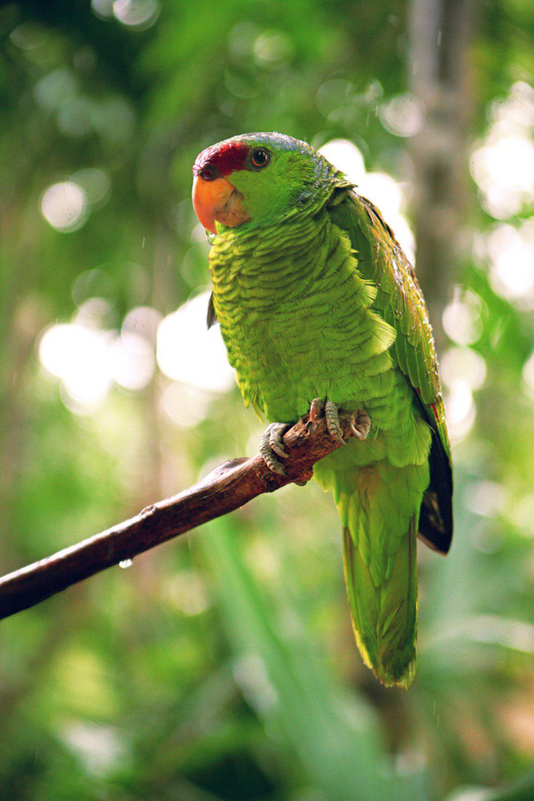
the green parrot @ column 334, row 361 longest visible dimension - 30.0 centimeters
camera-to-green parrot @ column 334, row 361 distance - 45.0 centimeters
